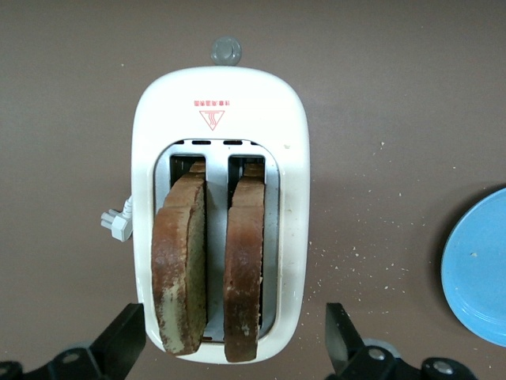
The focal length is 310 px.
The alignment correction needed for the brown bread slice at (178,253) in the gripper's own frame is 2.8 cm to the left and 3.3 cm up.
Relative to the gripper, the blue plate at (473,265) is on the right.
The gripper's remaining advance to be level with the blue plate is 19.6 cm.
